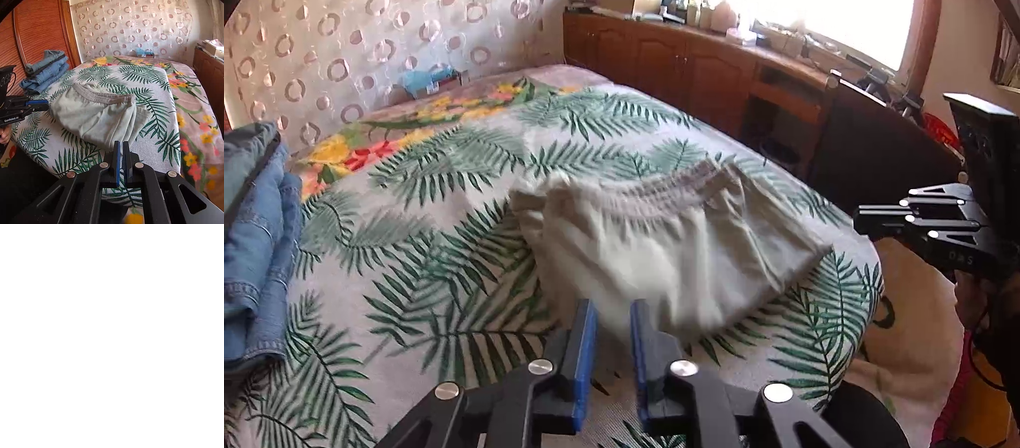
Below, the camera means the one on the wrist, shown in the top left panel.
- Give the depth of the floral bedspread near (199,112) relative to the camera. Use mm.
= 506
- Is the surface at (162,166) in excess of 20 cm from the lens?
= No.
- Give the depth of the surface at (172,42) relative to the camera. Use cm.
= 138
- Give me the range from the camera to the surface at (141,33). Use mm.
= 1512
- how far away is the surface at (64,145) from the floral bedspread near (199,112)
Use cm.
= 72
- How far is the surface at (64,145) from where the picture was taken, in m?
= 0.19
